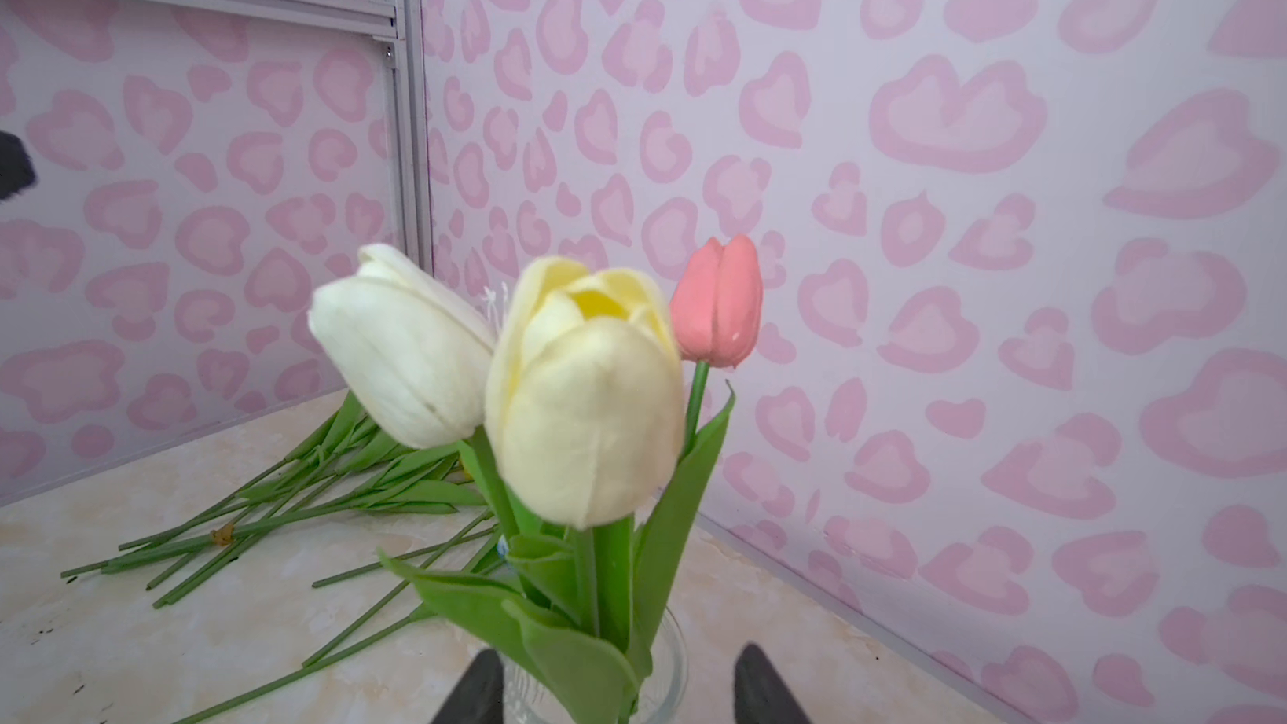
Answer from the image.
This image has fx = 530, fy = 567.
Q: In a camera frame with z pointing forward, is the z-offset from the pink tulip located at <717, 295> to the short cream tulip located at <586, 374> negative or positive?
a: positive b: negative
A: b
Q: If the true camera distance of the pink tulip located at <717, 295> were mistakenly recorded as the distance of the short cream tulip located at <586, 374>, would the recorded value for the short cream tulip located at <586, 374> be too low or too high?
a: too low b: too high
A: b
